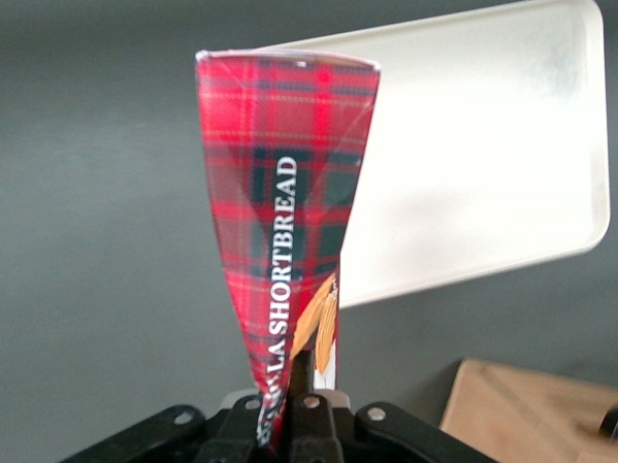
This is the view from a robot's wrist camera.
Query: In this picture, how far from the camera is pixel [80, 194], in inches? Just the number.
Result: 15.3
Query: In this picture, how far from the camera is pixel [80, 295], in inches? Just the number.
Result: 15.8
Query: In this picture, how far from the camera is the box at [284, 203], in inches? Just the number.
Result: 3.5
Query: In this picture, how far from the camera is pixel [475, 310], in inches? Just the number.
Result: 17.7
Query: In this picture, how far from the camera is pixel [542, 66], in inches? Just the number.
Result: 16.1
